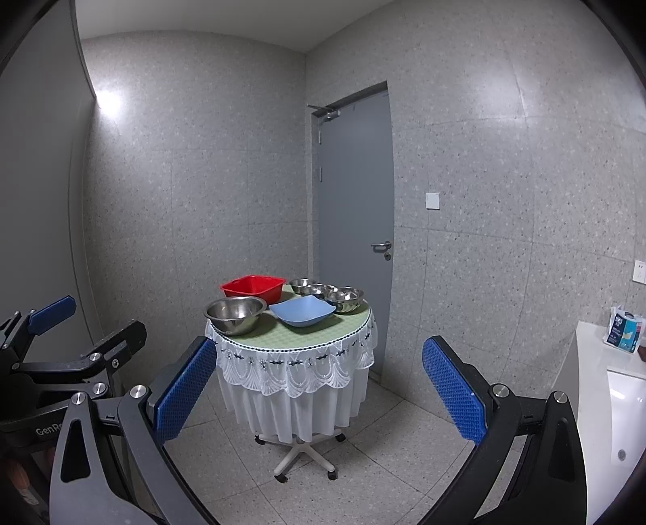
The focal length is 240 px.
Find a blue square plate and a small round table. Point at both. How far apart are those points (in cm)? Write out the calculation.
Blue square plate: pixel (302, 310), depth ≈ 81.5 cm
Small round table: pixel (283, 341), depth ≈ 67.4 cm
Gap across the image ≈ 8.4 cm
Depth gap = 81.5 - 67.4 = 14.1 cm
Straight-line distance = sqrt(gap across the image^2 + depth gap^2) = sqrt(8.4^2 + 14.1^2) = 16.4 cm
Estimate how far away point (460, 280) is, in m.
1.155
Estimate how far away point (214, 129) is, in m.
1.570
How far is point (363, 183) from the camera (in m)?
1.712
